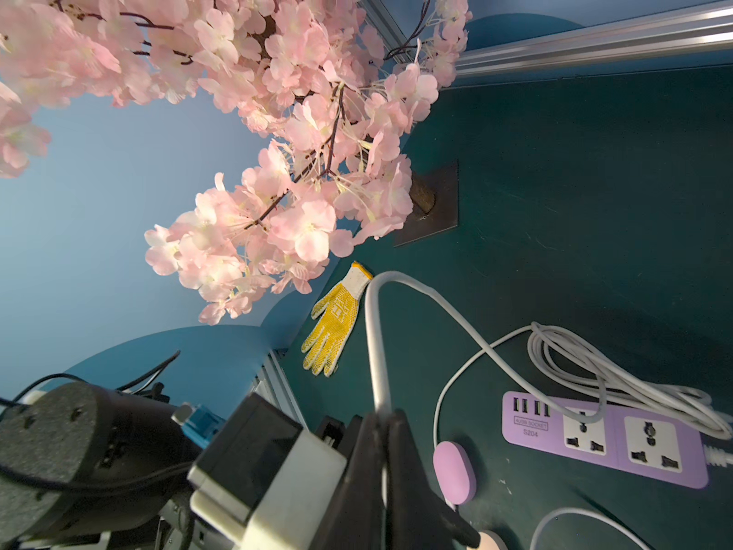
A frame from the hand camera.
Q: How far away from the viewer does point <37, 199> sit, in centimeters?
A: The depth is 48.7 cm.
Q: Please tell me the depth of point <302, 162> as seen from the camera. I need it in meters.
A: I'd estimate 0.258 m.
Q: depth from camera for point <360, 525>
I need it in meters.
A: 0.064 m or so.
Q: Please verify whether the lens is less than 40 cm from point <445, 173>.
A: No
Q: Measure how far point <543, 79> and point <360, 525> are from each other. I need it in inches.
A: Close to 25.5 in.
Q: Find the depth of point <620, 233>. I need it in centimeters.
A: Its depth is about 34.9 cm.
